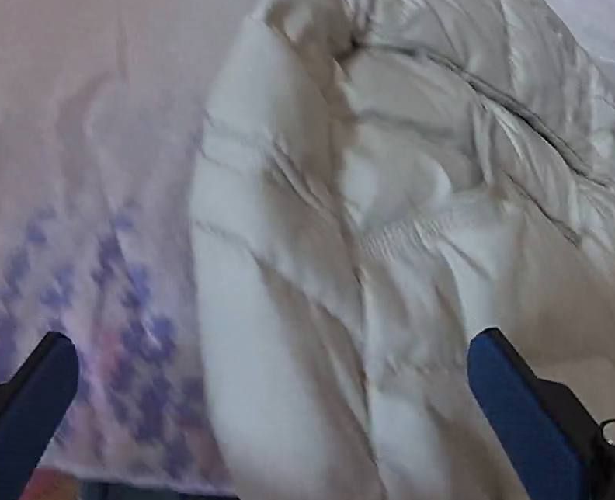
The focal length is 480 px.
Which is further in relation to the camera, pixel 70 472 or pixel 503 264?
pixel 503 264

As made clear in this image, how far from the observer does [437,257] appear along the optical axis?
148mm

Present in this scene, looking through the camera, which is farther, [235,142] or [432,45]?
[432,45]

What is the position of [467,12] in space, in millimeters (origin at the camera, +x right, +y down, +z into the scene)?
(94, -133, 241)

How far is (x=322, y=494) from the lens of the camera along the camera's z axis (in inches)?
3.98

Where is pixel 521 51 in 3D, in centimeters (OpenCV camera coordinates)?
(13.8, -12.2, 26.5)

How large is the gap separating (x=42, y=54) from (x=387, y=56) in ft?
0.501

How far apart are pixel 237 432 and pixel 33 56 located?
152 mm

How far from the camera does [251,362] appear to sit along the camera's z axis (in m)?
0.112

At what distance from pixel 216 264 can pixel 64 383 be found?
5.0 centimetres

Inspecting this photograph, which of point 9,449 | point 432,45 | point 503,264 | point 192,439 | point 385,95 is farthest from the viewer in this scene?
point 432,45

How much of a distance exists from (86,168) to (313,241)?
8.0 centimetres

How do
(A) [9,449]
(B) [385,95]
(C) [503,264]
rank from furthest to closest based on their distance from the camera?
1. (B) [385,95]
2. (C) [503,264]
3. (A) [9,449]

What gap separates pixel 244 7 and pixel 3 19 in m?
0.147

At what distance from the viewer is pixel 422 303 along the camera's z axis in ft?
0.428

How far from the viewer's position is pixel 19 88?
0.463 ft

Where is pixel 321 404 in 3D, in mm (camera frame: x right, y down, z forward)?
(3, 35, 106)

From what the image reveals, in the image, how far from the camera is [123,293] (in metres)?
0.136

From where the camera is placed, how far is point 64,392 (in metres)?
0.094

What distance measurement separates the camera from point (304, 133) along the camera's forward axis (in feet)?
0.499

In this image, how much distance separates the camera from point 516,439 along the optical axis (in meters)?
0.086

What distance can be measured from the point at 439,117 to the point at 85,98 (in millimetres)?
145

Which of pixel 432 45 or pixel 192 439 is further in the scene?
pixel 432 45
